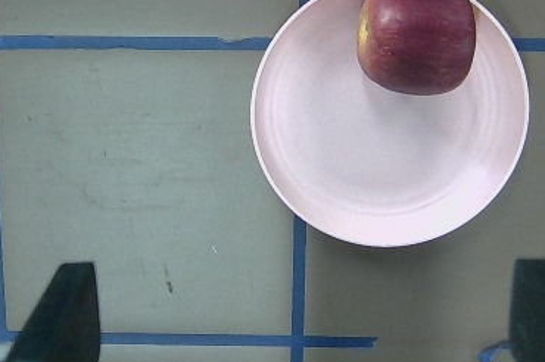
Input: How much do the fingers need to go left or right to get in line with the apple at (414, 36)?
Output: Right: 0.082m.
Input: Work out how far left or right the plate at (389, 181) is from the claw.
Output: Right: 0.083m.
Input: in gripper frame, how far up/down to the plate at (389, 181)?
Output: Down: 0.090m.
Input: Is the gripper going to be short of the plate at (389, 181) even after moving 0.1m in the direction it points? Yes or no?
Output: Yes.
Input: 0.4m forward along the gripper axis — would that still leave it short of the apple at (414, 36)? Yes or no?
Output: No.
